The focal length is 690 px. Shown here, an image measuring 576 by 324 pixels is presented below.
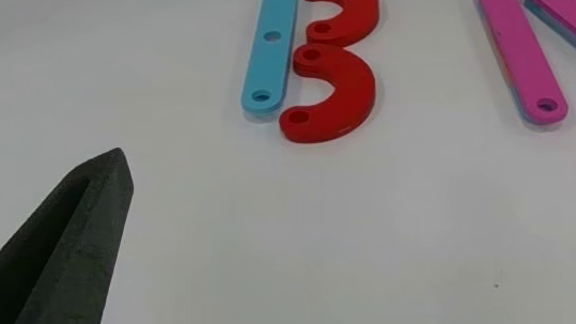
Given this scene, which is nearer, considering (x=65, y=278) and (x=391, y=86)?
(x=65, y=278)

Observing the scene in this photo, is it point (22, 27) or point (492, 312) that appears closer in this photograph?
point (492, 312)

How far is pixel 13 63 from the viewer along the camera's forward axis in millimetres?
399

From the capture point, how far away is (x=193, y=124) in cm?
34.2

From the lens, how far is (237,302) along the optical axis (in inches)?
10.42

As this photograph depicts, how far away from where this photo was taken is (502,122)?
317mm

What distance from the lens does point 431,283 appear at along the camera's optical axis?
0.848 feet

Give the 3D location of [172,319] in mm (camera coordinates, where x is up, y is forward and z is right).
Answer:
(-60, 263, -43)

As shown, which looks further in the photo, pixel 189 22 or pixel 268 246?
pixel 189 22

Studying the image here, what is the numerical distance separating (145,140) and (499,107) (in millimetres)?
170

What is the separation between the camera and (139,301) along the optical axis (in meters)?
0.271

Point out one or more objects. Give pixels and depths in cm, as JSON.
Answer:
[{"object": "word", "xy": [529, 45], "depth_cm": 34.1}]

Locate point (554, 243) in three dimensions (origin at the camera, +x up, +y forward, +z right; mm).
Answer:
(-32, 264, 106)

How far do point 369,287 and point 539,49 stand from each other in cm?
15.9

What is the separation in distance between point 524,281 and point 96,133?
213 millimetres

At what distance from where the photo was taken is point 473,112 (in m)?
0.324

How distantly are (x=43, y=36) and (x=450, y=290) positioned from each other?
28.4 cm

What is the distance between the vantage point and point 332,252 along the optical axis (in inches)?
10.85
